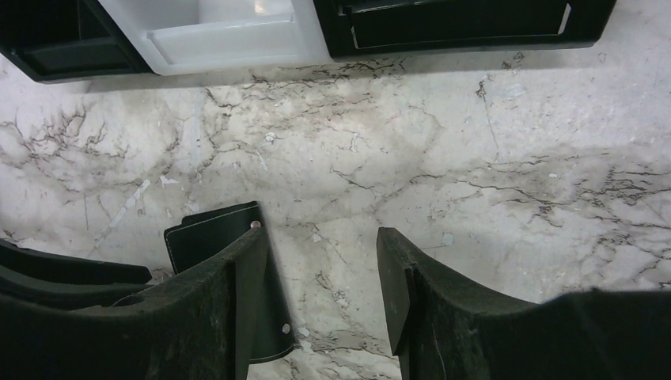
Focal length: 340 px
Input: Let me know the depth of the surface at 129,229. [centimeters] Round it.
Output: About 28 cm
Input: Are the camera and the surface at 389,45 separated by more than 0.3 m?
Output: No
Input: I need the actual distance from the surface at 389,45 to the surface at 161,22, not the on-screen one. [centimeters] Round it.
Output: About 14 cm
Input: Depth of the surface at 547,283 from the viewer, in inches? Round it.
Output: About 7 in
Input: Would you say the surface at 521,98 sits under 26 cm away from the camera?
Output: Yes
